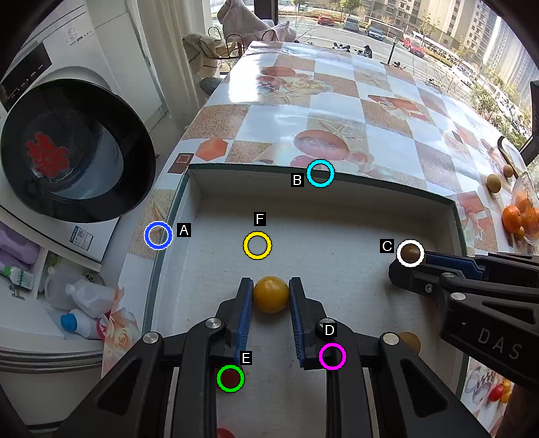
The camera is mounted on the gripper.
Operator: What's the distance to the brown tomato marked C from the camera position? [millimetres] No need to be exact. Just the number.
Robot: 118
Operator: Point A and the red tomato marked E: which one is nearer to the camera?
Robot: red tomato marked E
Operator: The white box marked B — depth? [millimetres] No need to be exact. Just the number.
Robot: 128
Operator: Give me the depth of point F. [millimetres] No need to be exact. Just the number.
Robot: 141
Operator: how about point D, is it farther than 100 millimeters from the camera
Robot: No
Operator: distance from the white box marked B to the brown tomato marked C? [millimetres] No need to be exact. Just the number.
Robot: 82
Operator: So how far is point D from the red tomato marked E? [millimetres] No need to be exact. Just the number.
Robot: 66
